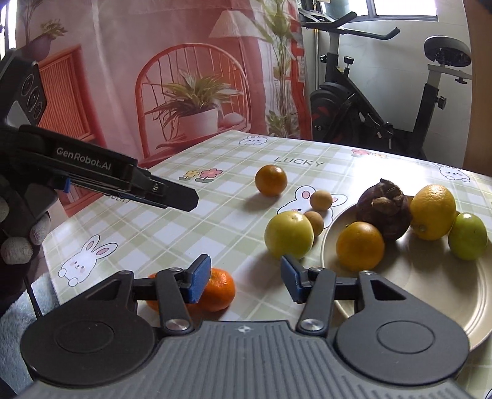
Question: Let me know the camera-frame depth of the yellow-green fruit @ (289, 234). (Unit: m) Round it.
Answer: 0.19

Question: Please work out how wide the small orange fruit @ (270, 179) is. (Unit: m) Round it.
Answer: 0.04

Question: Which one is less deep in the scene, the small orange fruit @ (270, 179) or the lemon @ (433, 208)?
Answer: lemon

